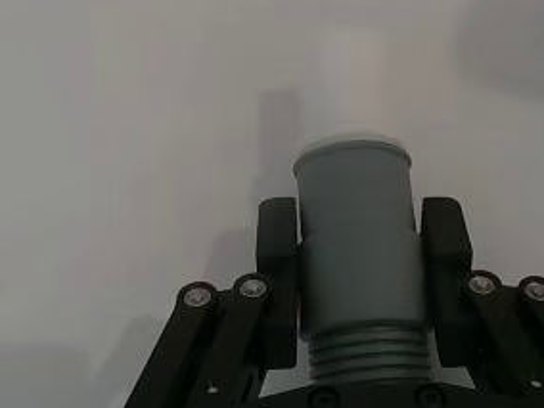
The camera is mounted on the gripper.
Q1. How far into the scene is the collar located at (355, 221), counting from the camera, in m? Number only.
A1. 0.155

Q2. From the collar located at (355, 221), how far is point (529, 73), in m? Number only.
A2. 0.064

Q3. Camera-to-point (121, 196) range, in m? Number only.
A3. 0.179

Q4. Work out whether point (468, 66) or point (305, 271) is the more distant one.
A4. point (468, 66)

